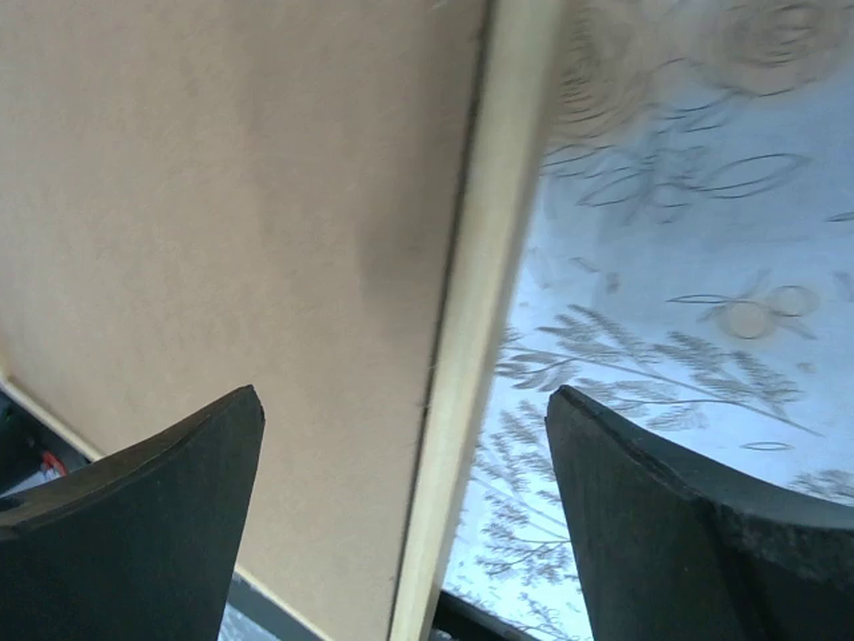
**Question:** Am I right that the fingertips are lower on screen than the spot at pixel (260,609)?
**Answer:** No.

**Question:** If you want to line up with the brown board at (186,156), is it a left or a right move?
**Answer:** Left, as far as I can tell.

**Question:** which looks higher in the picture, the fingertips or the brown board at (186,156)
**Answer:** In the picture, the brown board at (186,156) appears higher than the fingertips.

